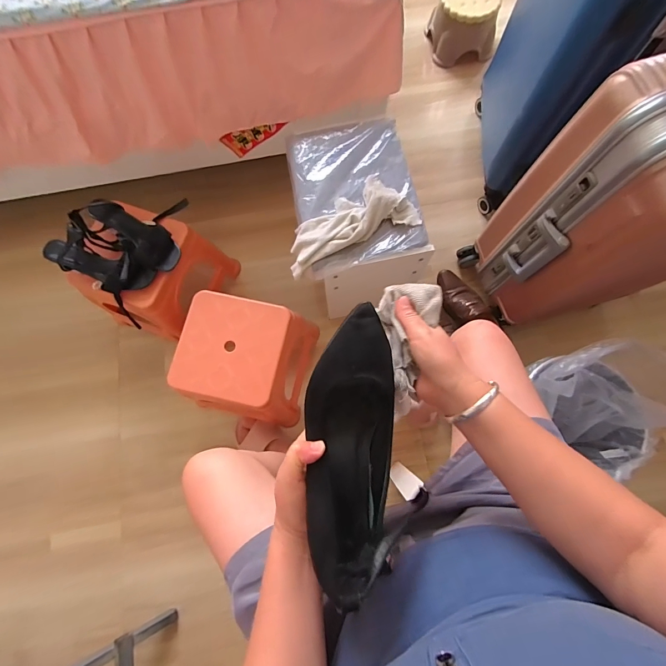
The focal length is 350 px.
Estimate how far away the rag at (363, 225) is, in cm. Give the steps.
Edge pixels: (291, 267), (418, 211)
Real span across the view ≈ 27.1 cm
Apparent span = √((418 - 291)² + (267 - 211)²) = 139 px
Depth = focal length · real span / apparent span = 350 · 27.1 / 139 = 68.2 cm
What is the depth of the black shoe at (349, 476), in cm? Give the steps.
Edge pixels: (351, 312), (351, 611)
Real span across the view ≈ 25.7 cm
Apparent span = 611 - 312 = 299 px
Depth = focal length · real span / apparent span = 350 · 25.7 / 299 = 30.1 cm
